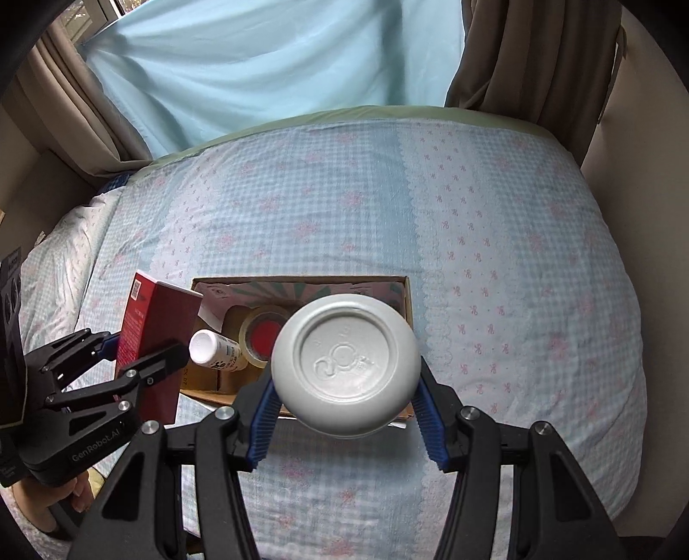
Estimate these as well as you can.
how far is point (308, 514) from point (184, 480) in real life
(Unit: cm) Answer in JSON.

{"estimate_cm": 24.0}

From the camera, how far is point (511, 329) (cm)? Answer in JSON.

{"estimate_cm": 35.4}

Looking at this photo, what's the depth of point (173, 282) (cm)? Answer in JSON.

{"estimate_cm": 48.1}

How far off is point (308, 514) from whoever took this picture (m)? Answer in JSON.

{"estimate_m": 0.295}

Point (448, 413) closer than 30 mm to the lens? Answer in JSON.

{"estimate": false}

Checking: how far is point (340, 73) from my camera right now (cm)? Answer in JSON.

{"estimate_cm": 64.2}

